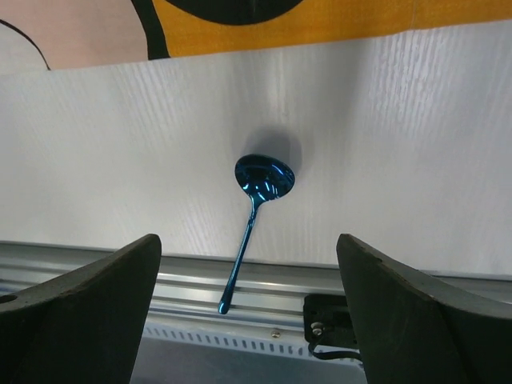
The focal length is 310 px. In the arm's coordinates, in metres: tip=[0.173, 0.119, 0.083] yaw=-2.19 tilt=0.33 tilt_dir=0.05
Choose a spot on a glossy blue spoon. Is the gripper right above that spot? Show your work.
Glossy blue spoon: pixel (264, 176)
Where the gripper would land: (266, 178)
Gap right in the picture ≈ -0.001 m
Gap up in the picture ≈ 0.002 m
Picture right, in the arm's axes = (cos(yaw), sin(yaw)) = (cos(-2.19), sin(-2.19)) = (-0.580, -0.814)
Picture up, in the arm's axes = (-sin(yaw), cos(yaw)) = (0.814, -0.580)
Move = gap right × picture right + gap up × picture up = -0.001 × (-0.580, -0.814) + 0.002 × (0.814, -0.580) = (0.002, 0.000) m
New position = tip + move = (0.173, 0.119) + (0.002, 0.000) = (0.175, 0.119) m
Distance to move = √(0.002² + 0.000²) = 0.002 m
Lined up (within 0.02 m)? 0.002 < 0.02, so yes
